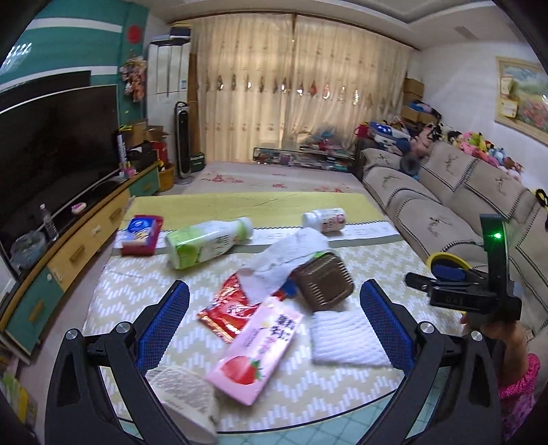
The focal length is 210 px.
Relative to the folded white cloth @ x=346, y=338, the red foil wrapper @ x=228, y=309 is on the left in the image.
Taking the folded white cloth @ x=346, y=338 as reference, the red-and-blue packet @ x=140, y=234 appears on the left side in the photo.
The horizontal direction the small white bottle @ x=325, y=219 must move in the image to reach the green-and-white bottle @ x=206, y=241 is left.
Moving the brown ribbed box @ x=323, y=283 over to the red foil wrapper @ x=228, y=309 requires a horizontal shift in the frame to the left.
